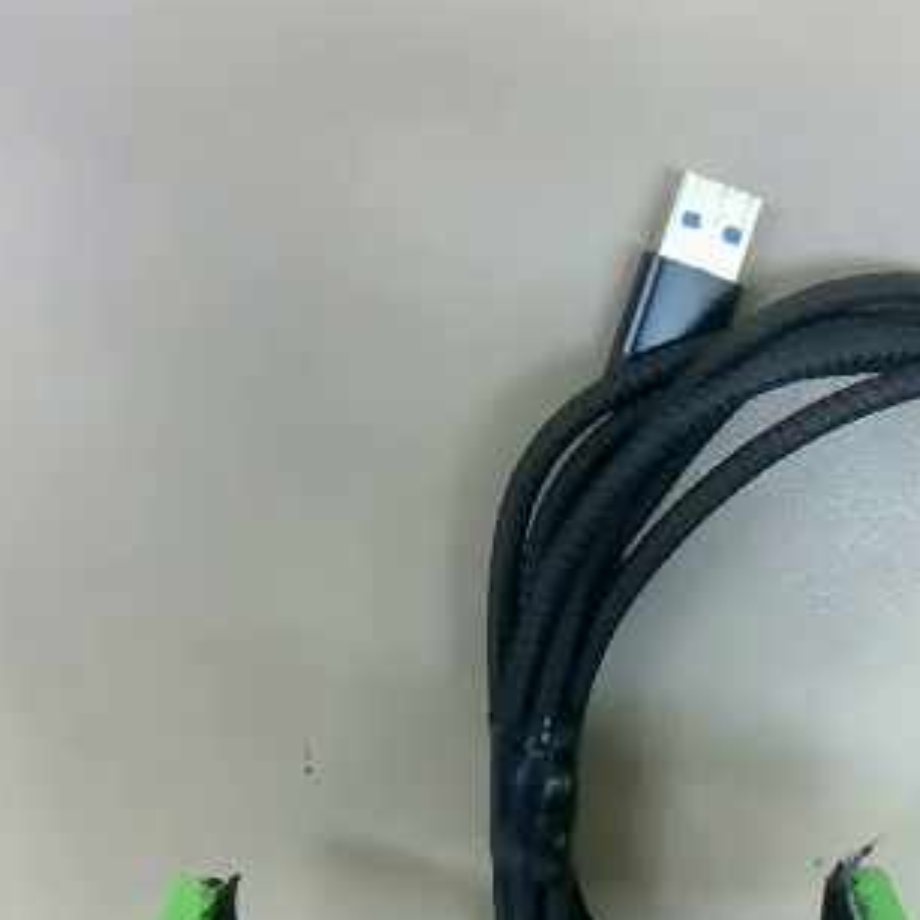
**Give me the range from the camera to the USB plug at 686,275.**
Somewhere near 14.3 cm.

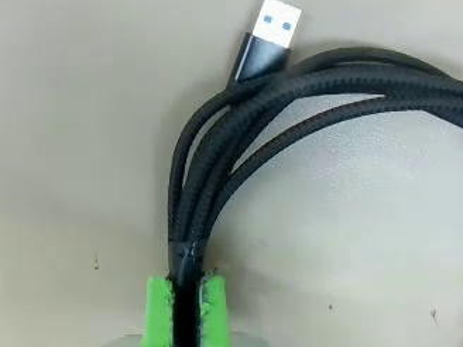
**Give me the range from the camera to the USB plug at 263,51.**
Somewhere near 14.9 cm.

